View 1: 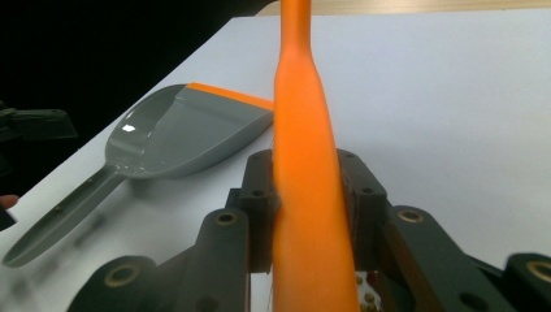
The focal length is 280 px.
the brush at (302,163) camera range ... 8.5 centimetres.
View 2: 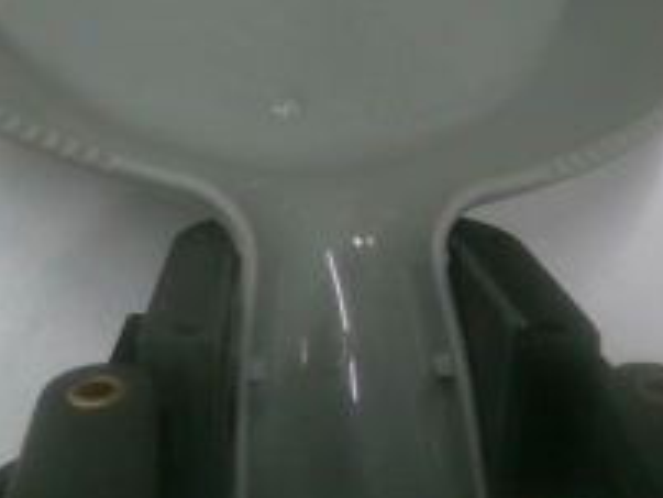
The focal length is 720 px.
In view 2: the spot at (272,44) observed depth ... 14.4 centimetres.
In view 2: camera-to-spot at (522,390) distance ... 7.7 centimetres.
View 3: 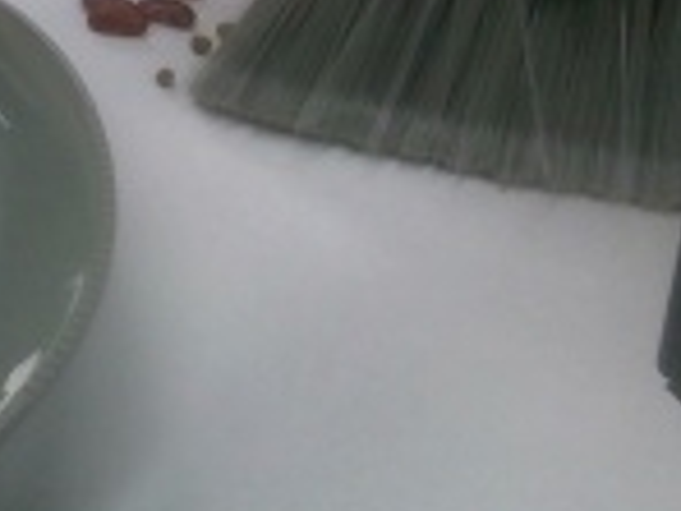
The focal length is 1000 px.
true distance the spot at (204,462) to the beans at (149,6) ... 13.6 centimetres.
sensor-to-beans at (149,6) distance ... 26.6 centimetres.
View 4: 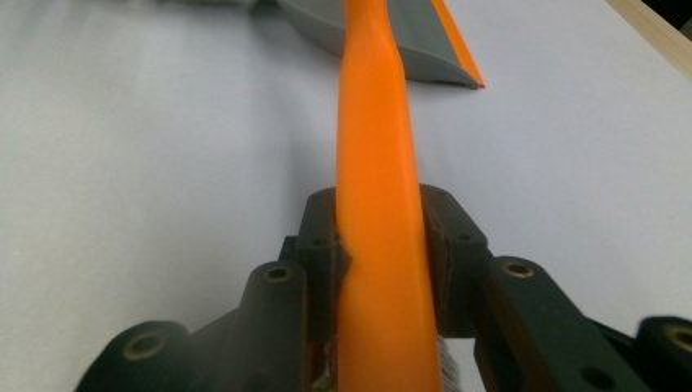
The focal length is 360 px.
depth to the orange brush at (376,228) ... 8.3 centimetres.
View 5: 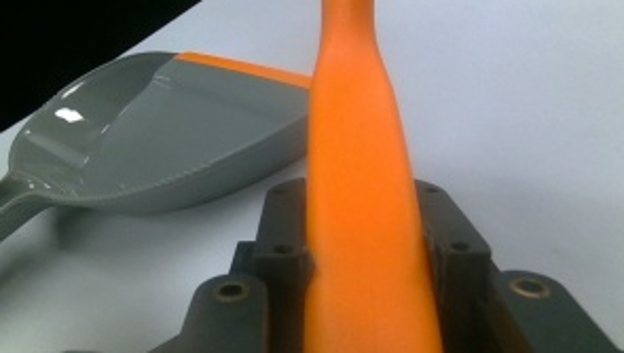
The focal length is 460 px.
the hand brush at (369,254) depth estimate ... 7.9 centimetres.
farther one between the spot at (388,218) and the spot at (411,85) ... The spot at (411,85).
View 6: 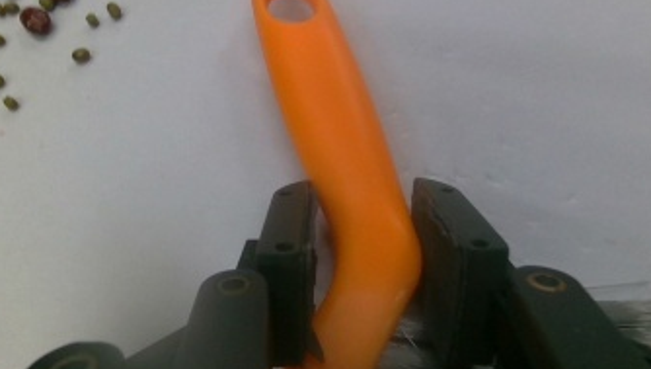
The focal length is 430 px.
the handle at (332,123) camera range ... 9.4 centimetres.
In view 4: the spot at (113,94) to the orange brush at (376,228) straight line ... 18.6 centimetres.
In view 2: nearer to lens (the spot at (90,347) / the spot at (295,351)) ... The spot at (295,351).
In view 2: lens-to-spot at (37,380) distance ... 11.1 centimetres.
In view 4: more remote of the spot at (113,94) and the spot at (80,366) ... The spot at (113,94).
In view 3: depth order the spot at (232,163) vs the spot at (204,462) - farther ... The spot at (232,163).
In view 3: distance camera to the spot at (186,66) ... 25.5 centimetres.
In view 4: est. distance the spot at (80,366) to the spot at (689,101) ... 37.7 centimetres.
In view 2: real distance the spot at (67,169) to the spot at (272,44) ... 5.0 centimetres.
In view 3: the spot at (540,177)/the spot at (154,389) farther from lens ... The spot at (540,177).
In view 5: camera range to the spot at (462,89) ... 22.3 centimetres.
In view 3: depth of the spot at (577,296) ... 23.4 centimetres.
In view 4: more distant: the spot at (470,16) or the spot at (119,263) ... The spot at (470,16).
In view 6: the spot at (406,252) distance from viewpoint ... 8.5 centimetres.
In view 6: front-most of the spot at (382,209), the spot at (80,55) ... The spot at (382,209).
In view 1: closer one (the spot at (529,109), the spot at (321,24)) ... The spot at (529,109).
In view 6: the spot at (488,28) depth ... 13.9 centimetres.
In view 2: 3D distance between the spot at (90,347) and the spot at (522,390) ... 7.0 centimetres.
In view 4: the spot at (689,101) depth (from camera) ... 25.0 centimetres.
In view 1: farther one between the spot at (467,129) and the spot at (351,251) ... The spot at (467,129).
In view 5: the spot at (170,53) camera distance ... 33.7 centimetres.
